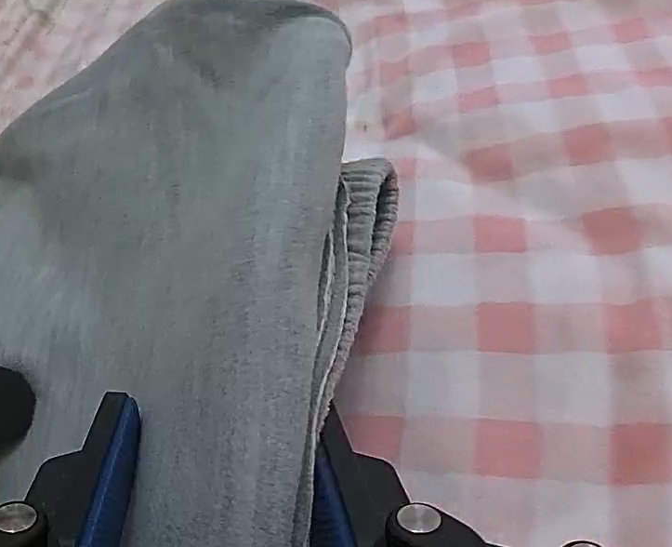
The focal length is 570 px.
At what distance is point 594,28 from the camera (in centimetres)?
21.0

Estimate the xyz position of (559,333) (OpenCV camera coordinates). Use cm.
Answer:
(6.3, 1.7, 15.2)

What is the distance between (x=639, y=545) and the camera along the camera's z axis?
0.114m

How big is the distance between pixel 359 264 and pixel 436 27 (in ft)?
0.514

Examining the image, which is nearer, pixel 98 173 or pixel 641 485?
pixel 641 485

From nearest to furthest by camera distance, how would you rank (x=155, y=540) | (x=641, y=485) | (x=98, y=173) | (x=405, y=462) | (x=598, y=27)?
(x=155, y=540) → (x=641, y=485) → (x=405, y=462) → (x=98, y=173) → (x=598, y=27)

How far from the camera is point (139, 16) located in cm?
41.0

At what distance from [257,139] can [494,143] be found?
9.7 cm

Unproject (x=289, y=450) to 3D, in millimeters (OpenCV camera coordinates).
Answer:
(-8, 32, 100)

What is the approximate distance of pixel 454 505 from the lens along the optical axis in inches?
5.44

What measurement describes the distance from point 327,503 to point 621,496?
0.081 metres

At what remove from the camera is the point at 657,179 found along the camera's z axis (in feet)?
0.537

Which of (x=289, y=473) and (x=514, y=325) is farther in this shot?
(x=514, y=325)

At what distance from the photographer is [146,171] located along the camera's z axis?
0.163 m

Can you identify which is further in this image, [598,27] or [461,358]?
[598,27]

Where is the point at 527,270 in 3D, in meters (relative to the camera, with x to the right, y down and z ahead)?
(0.059, -0.001, 0.167)

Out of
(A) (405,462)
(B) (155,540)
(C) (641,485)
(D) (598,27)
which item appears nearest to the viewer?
(B) (155,540)

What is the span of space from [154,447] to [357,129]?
17.0 centimetres

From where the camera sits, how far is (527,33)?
0.741 ft

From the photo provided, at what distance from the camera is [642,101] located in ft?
0.594

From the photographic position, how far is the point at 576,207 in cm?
17.3

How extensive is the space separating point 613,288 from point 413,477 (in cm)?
7.7

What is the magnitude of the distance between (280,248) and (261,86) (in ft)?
0.200
